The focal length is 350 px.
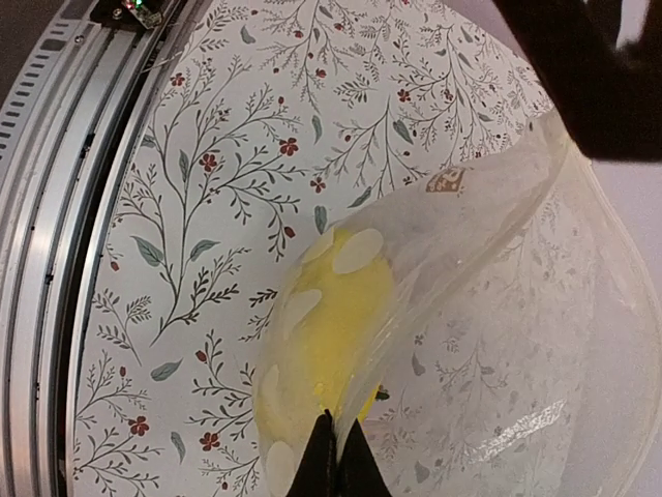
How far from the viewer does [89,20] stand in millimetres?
254

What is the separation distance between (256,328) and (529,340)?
1.191 feet

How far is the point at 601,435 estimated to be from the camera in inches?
16.70

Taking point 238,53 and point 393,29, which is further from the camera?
point 393,29

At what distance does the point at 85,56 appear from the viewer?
252mm

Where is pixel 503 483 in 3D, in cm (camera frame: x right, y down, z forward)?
(24.0, 33.3, 37.8)

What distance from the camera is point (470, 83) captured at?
0.44 meters

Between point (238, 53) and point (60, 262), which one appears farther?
point (238, 53)

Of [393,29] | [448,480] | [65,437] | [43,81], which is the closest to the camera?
[65,437]

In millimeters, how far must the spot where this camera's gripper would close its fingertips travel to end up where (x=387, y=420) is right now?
270

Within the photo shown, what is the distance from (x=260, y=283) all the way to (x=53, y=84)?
283 mm

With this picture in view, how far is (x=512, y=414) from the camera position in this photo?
39.5 centimetres

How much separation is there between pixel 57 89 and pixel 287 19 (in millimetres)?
257

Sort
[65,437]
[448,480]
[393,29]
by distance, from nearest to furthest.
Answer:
[65,437] → [448,480] → [393,29]

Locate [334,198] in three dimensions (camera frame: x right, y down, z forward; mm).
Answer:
(2, -45, 334)

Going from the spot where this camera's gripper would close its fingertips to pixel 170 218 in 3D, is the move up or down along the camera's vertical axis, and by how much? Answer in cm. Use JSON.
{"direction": "up", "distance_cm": 7.5}

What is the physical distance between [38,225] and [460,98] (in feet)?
1.64

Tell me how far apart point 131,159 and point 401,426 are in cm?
36.7

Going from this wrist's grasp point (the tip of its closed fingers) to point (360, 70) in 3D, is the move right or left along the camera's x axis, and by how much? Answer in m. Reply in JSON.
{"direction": "right", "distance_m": 0.030}

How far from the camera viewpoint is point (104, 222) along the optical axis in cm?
25.3

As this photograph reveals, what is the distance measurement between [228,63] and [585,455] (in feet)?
2.55

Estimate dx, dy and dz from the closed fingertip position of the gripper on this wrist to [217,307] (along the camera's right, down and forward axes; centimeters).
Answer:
(-9.7, -0.2, 18.7)

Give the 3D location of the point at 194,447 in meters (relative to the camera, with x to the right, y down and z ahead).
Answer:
(-0.119, 0.174, 0.255)

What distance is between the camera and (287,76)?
332mm

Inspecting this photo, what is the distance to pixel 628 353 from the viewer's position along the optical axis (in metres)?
0.45

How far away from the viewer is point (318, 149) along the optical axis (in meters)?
0.33
